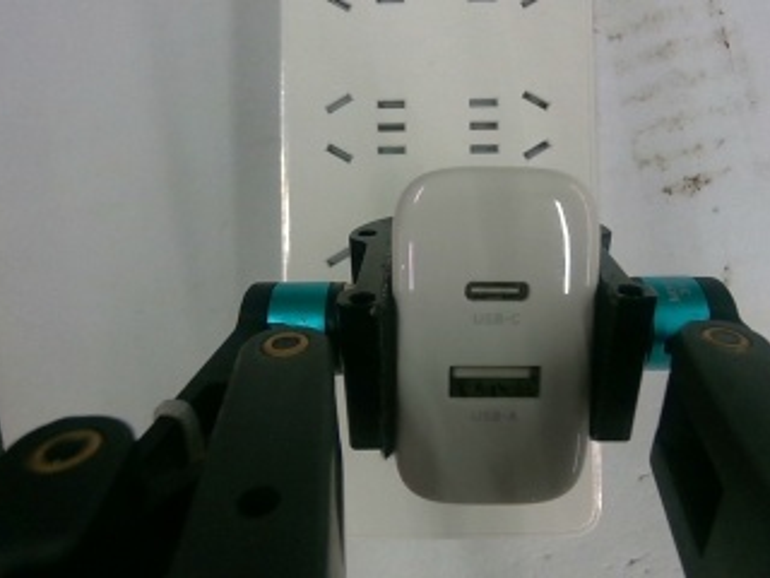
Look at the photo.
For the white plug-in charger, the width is 3.4cm.
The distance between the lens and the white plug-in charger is 9.1cm.
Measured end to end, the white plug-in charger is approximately 6.1cm.
